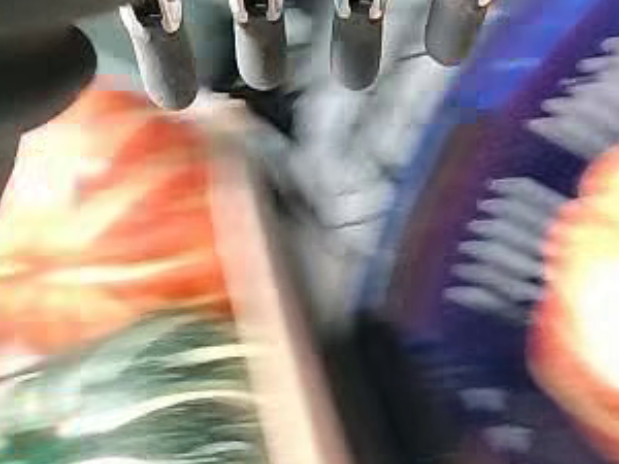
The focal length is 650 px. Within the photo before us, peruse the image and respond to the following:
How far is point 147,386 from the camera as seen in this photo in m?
0.36

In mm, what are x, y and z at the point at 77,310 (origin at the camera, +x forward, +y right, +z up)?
(446, -158, -54)

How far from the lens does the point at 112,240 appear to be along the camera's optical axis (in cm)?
45.7

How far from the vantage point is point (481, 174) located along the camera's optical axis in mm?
427

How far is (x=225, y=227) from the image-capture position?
1.460 feet

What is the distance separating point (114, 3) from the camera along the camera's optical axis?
0.239 feet

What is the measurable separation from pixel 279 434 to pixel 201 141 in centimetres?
23.6

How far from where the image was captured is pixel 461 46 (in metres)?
0.16

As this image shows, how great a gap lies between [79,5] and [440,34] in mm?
112

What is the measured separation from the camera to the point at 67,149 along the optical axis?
477mm

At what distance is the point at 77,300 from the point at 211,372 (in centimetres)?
14.0

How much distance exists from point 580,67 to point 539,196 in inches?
3.37

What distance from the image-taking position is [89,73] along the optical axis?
0.09 m

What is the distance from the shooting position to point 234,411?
336mm

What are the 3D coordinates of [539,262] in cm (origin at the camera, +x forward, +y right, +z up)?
(44.5, 15.7, -2.1)

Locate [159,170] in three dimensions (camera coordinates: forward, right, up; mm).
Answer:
(466, -106, 44)
